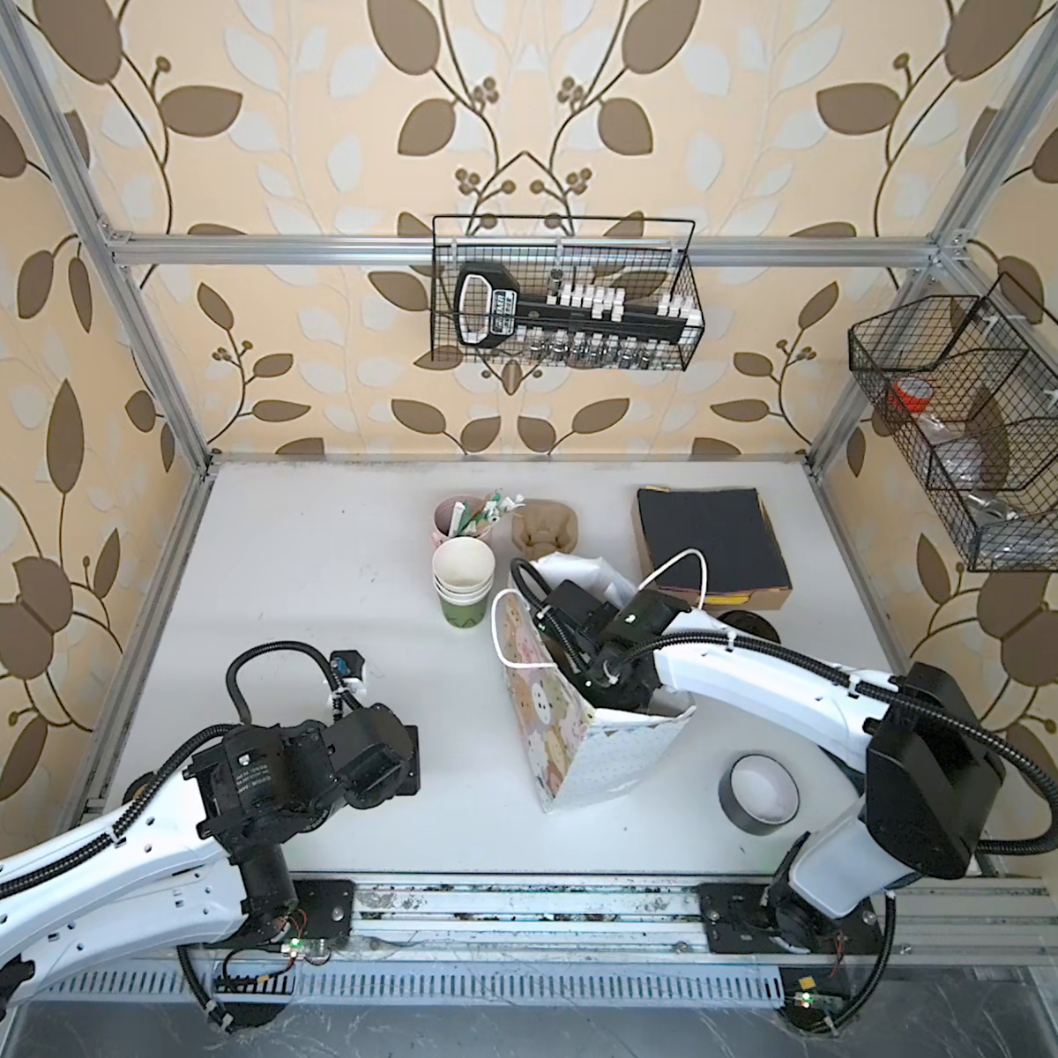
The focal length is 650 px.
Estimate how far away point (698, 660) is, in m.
0.550
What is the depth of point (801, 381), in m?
1.119
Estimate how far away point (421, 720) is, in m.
0.929
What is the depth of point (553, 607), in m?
0.672
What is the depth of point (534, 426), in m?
1.211
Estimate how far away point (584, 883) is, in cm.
78.4
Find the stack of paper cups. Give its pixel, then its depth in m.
(462, 571), 0.967 m
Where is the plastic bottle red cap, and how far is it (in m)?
(950, 438), 0.703 m
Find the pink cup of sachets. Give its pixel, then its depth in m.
(454, 515), 0.900 m
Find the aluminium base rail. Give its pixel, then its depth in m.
(674, 909), 0.769 m
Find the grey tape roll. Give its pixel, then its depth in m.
(730, 808), 0.808 m
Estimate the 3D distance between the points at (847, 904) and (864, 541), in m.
0.730
